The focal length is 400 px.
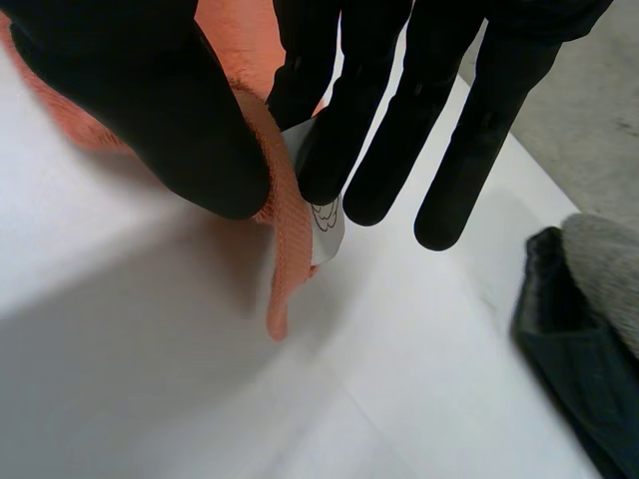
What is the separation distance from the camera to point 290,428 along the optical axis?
0.17m

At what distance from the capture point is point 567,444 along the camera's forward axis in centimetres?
26.3

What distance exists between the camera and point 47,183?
16.6cm

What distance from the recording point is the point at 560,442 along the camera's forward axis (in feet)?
0.86

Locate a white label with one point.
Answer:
[324,214]

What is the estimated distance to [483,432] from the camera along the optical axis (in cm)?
23.0

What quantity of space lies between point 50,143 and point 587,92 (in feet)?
2.05

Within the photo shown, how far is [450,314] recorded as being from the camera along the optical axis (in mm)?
269

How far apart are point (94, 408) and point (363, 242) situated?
17.1 cm

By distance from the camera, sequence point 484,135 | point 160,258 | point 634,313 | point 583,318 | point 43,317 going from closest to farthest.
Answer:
point 484,135
point 43,317
point 160,258
point 634,313
point 583,318

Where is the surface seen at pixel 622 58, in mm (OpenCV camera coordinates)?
(390, -227, 497)

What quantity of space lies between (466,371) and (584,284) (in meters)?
0.12

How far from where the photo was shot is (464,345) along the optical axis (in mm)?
260

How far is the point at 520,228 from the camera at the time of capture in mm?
415

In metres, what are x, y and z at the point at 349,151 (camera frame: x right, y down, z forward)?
(0.011, -0.028, 0.130)

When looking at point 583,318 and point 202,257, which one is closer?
point 202,257

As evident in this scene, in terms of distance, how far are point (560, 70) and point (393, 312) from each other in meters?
0.50

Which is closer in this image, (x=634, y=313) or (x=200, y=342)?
(x=200, y=342)
